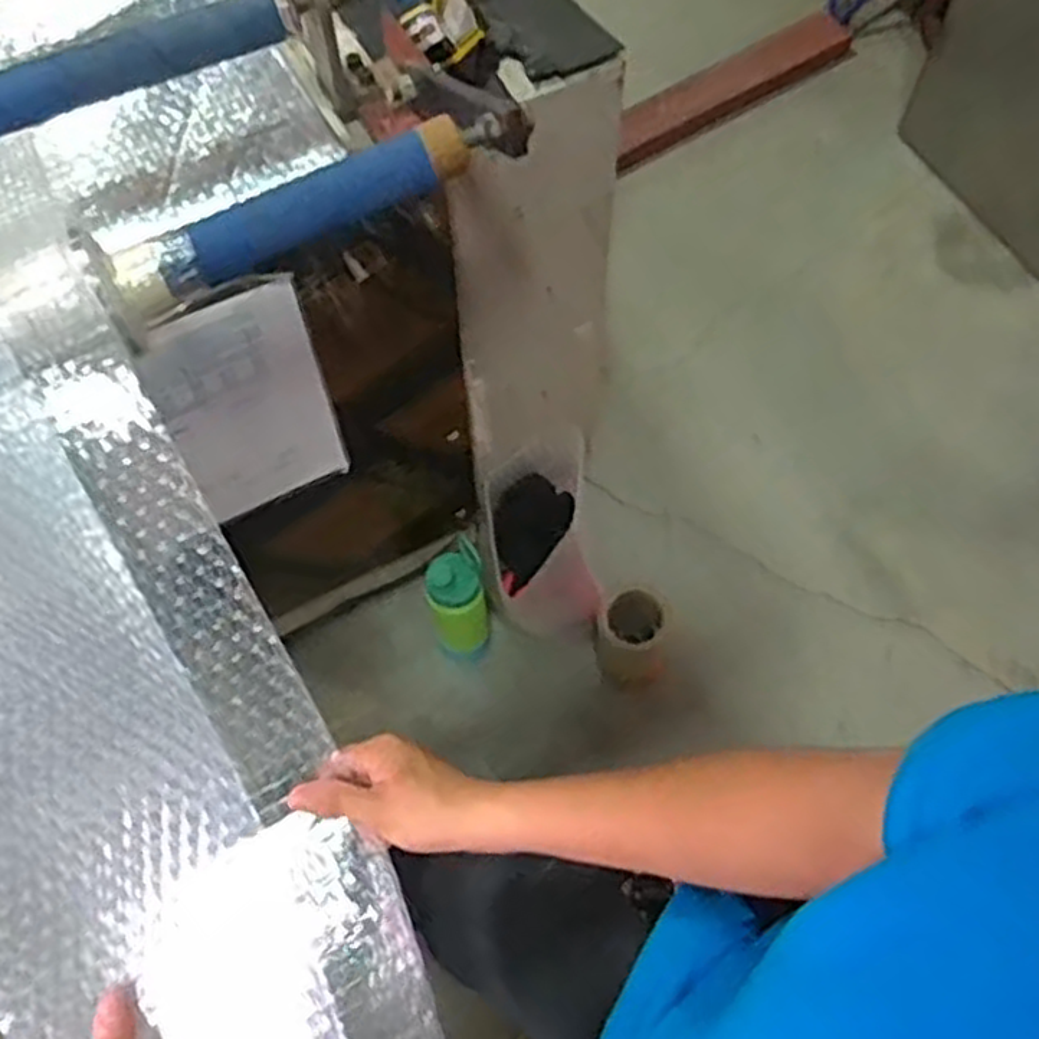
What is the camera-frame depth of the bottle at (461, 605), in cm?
118.2
